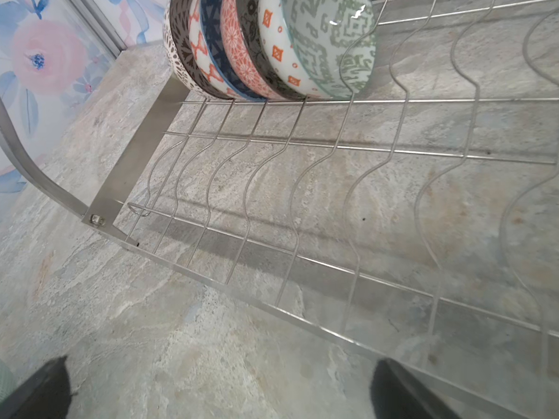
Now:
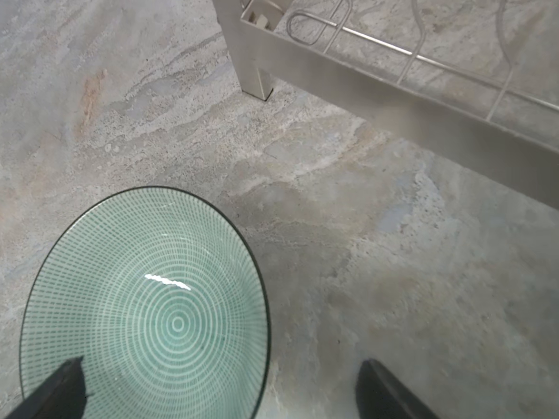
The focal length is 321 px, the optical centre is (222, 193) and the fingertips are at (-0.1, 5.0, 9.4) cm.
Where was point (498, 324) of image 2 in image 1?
[240, 371]
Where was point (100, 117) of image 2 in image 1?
[47, 283]
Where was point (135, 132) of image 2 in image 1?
[65, 288]
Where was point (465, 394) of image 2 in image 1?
out of view
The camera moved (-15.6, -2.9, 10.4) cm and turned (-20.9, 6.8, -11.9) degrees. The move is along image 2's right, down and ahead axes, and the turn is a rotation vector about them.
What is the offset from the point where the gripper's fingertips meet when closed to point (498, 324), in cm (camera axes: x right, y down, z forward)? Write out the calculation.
Match in image 1: (240, 371)
Lens distortion: small
Corrected for the turn = (240, 371) rotated by (20.9, -6.8, 11.9) degrees = (180, 236)
Shift in x = 180 - 498 = -318 px
Pixels from centre = 180 - 222 = -42 px
Depth = (focal length * move right - pixels from centre * move ahead) / shift = (321 * (-15.6) - (-42) * 10.4) / (-318) = (-5007.6 - (-436.8)) / (-318) = -4570.8 / (-318) = 14.4 cm
Right of the camera: about 12.5 cm
Down from the camera: about 5.5 cm
Offset = (right, down, depth) - fingertips = (12.5, 5.5, 14.4) - (-0.1, 5.0, 9.4) = (12.6, 0.5, 5.0) cm
Would closing now pinch that exact spot? no
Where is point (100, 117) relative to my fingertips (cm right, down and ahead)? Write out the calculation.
Match in image 1: (47, 283)
Lens distortion: small
Corrected for the turn = (47, 283) rotated by (20.9, -6.8, 11.9) degrees = (-7, 122)
Shift in x = -7 - 100 = -107 px
Pixels from centre = -7 - 222 = -229 px
Depth = (focal length * move right - pixels from centre * move ahead) / shift = (321 * (-15.6) - (-229) * 10.4) / (-107) = (-5007.6 - (-2381.6)) / (-107) = -2626 / (-107) = 24.5 cm
Right of the camera: about -9.3 cm
Down from the camera: about -5.5 cm
Offset = (right, down, depth) - fingertips = (-9.3, -5.5, 24.5) - (-0.1, 5.0, 9.4) = (-9.2, -10.5, 15.1) cm
Would closing now pinch that exact spot? no
